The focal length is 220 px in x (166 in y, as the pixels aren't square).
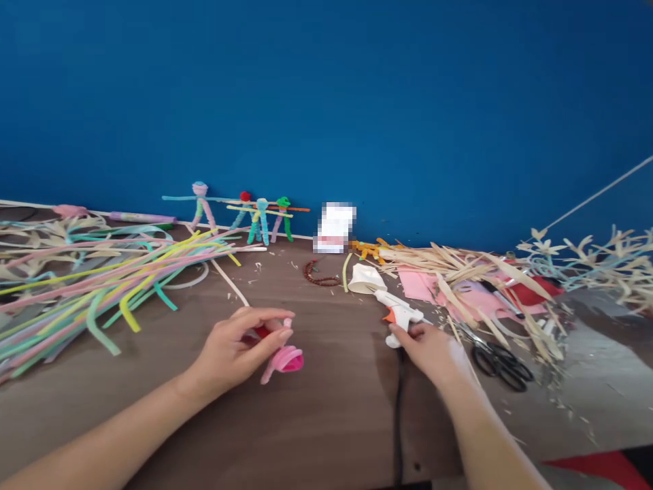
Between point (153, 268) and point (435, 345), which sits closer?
point (435, 345)

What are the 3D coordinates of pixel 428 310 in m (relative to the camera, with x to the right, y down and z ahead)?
(0.208, 0.177, 0.445)

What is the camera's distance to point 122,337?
0.975 feet

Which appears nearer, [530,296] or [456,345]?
[456,345]

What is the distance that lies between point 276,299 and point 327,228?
23.9 cm

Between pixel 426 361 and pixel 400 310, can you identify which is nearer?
pixel 426 361

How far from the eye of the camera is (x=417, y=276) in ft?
1.724

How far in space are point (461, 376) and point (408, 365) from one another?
0.241 feet

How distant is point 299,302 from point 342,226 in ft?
0.828

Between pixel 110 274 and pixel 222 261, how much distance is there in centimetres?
15.4

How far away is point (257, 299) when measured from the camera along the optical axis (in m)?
0.384

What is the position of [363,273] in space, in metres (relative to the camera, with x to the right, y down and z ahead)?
(0.078, 0.079, 0.453)

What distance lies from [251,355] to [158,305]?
0.723 feet

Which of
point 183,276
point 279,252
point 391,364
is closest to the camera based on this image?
point 391,364

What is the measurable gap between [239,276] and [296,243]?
17.0 cm

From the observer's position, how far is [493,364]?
0.367m

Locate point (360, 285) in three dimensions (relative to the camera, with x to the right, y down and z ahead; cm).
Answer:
(6.8, 10.7, 43.9)

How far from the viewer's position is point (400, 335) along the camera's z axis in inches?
13.49

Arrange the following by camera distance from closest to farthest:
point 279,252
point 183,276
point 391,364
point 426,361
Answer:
point 426,361 → point 391,364 → point 183,276 → point 279,252

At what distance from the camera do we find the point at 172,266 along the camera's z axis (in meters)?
0.365

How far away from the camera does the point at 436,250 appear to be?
0.588 metres

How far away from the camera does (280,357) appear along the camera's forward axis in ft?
0.724

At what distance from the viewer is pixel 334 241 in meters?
0.528
